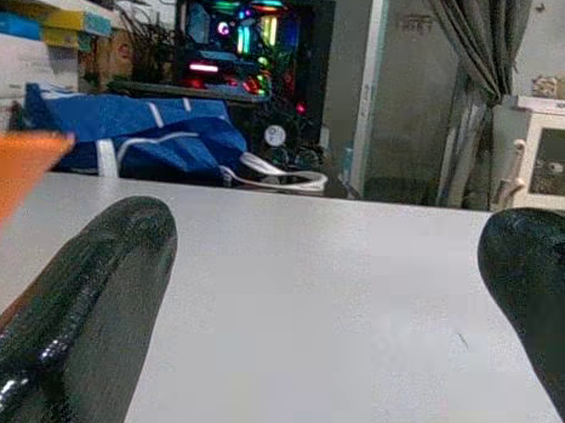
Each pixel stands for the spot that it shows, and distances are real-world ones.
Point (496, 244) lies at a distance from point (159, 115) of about 74.7 cm.
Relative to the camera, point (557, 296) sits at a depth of 7.8 cm.
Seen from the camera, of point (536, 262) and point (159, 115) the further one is point (159, 115).
